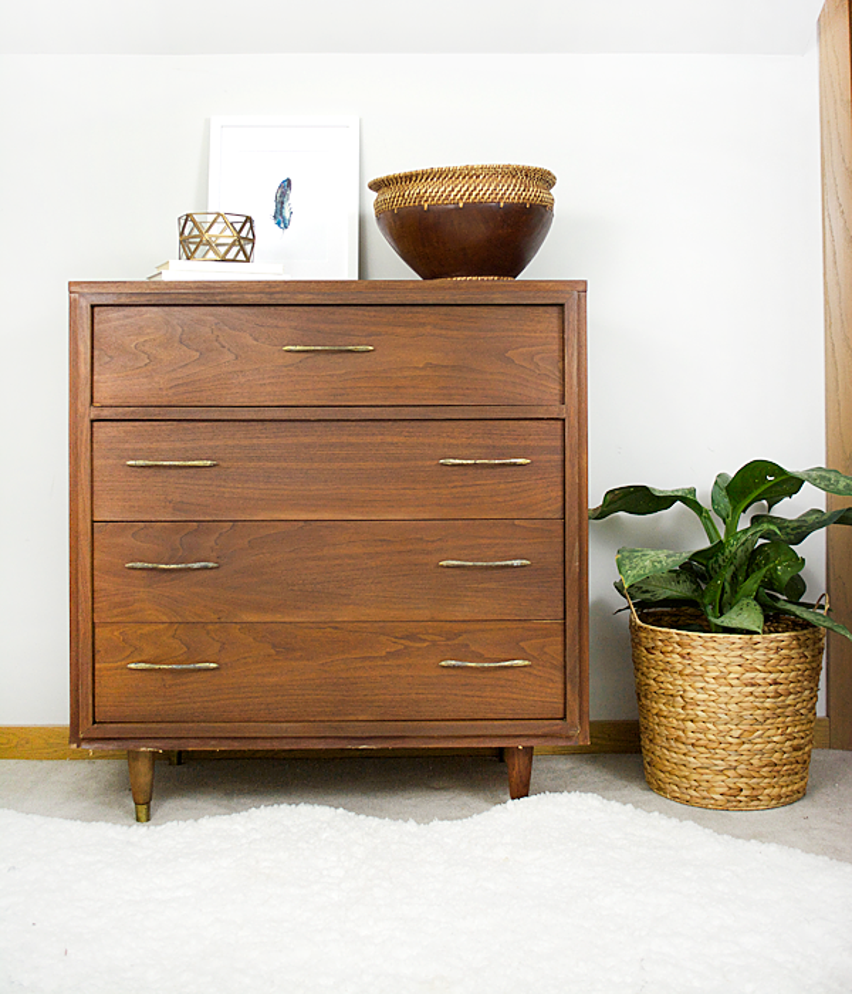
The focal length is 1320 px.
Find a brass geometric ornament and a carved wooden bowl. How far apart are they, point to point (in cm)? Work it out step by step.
Brass geometric ornament: pixel (216, 237), depth ≈ 245.9 cm
Carved wooden bowl: pixel (466, 219), depth ≈ 239.4 cm
Offset across the image ≈ 46.4 cm
Depth offset = 245.9 - 239.4 = 6.5 cm
Total distance = √(offset across the image² + depth offset²) = √(46.4² + 6.5²) = 46.9 cm
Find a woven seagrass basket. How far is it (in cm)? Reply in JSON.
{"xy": [726, 709], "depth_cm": 240.3}
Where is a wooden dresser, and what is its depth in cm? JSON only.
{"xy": [330, 520], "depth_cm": 234.2}
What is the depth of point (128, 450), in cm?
233.7
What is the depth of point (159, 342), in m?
2.334
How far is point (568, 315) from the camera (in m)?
2.342
